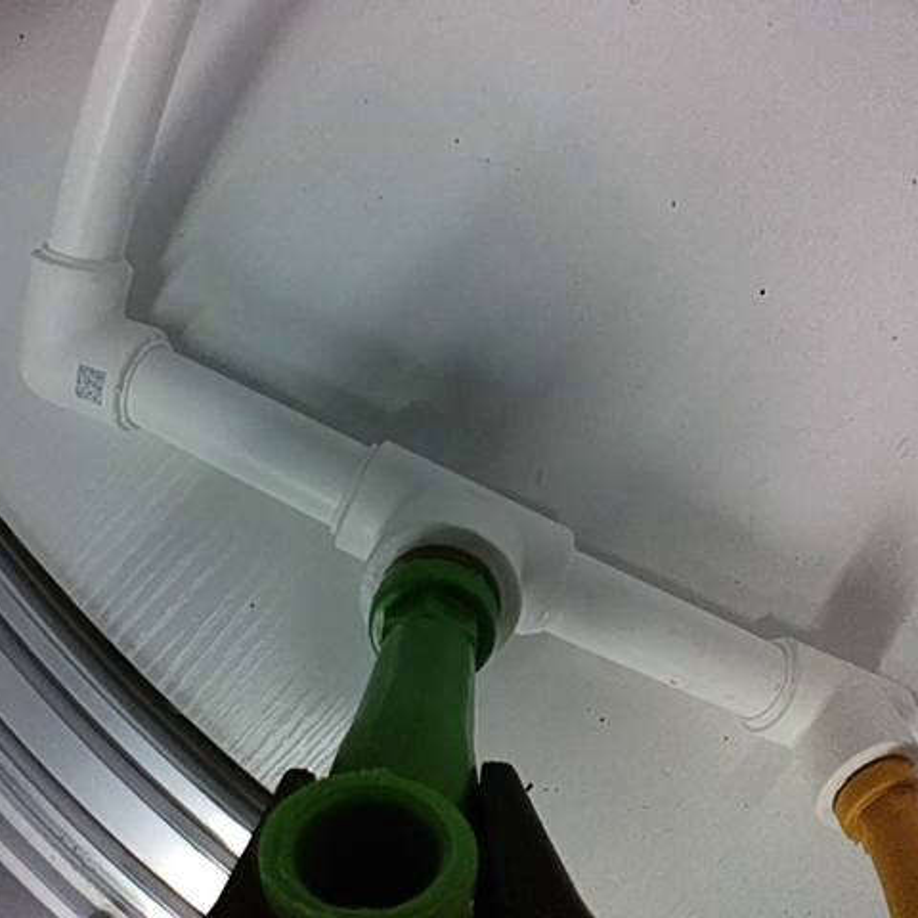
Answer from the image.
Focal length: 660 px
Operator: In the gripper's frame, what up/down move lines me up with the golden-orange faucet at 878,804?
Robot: Down: 0.057m
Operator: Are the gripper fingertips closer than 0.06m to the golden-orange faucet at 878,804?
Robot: No
